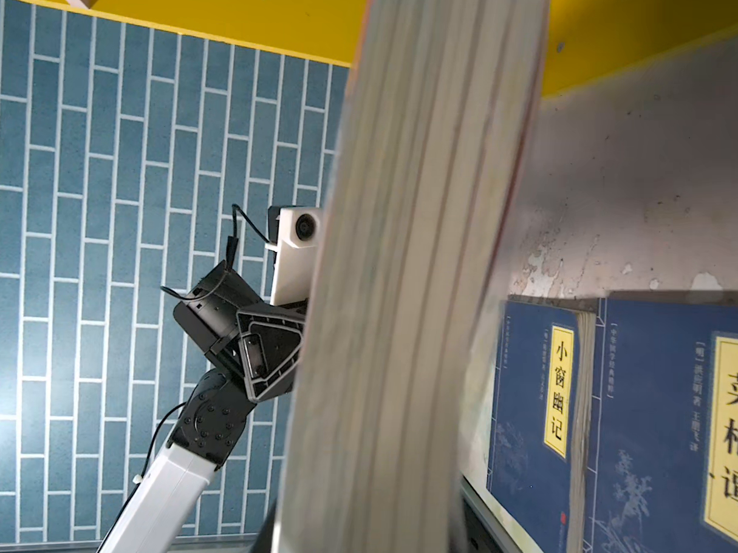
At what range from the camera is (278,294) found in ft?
1.032

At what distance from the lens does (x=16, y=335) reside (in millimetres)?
619

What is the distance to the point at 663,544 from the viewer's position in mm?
247

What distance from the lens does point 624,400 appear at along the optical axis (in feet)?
0.923

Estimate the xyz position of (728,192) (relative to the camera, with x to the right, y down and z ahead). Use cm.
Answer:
(20.2, -4.5, 24.0)

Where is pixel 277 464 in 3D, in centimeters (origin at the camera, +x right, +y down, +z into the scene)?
(-17.0, 32.0, 74.9)

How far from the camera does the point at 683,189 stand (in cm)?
26.5

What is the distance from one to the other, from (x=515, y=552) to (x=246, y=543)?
0.408 meters

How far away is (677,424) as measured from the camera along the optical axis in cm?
24.5

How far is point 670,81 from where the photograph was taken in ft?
0.910

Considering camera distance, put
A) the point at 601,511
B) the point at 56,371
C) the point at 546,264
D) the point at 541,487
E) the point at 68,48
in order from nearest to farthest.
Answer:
the point at 601,511 → the point at 541,487 → the point at 546,264 → the point at 68,48 → the point at 56,371

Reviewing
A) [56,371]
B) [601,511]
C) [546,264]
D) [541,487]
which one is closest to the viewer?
[601,511]

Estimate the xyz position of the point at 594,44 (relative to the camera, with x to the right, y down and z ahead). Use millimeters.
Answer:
(177, -173, 329)

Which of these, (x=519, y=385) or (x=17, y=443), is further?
(x=17, y=443)

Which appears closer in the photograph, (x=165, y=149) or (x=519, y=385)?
(x=519, y=385)

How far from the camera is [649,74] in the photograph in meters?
0.293

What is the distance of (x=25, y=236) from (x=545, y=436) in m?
0.744

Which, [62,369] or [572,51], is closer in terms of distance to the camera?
[572,51]

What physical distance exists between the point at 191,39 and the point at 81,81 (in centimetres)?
17.5

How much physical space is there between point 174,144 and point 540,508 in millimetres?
661

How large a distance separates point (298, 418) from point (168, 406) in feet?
2.423

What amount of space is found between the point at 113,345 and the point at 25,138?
1.060 ft

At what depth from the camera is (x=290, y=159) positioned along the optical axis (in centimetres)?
69.1
